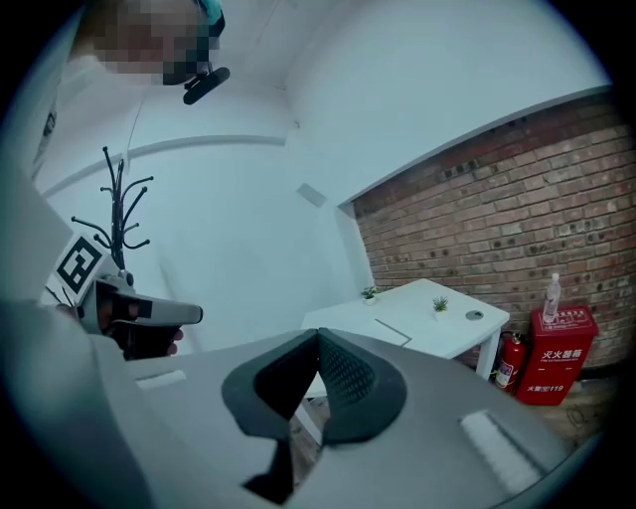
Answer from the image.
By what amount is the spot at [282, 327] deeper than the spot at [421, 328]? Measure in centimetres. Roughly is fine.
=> 49
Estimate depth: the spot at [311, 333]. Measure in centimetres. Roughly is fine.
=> 10
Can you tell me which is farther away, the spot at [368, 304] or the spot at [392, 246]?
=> spot at [392, 246]
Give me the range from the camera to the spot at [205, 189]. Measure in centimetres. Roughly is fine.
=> 81
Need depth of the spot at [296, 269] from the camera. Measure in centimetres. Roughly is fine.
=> 106
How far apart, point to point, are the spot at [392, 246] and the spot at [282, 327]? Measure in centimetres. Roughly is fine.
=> 95
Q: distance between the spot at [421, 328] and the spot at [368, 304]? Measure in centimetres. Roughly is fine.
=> 35
